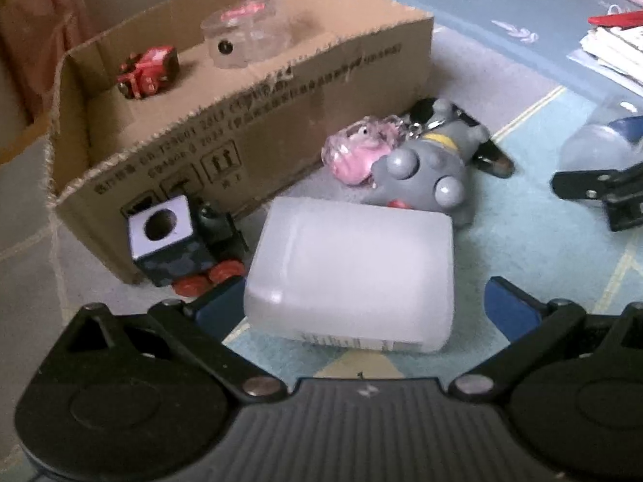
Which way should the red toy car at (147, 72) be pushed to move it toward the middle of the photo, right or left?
right
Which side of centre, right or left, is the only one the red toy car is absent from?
right
